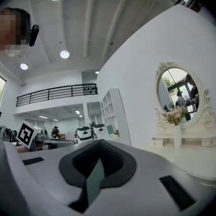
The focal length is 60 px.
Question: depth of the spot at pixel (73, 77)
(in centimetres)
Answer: From where the picture was taken, the spot at pixel (73, 77) is about 357.6 cm away.

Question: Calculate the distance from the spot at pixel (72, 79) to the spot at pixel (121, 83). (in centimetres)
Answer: Measured in 3D, the distance from the spot at pixel (72, 79) to the spot at pixel (121, 83) is 358.7 cm.

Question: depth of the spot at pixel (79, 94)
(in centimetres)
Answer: From the lens, the spot at pixel (79, 94) is about 328.7 cm away.

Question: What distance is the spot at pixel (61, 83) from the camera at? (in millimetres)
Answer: Looking through the camera, the spot at pixel (61, 83) is about 3183 mm away.

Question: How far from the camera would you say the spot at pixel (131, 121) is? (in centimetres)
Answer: The spot at pixel (131, 121) is at a depth of 124.7 cm.

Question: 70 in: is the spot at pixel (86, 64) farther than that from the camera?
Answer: yes

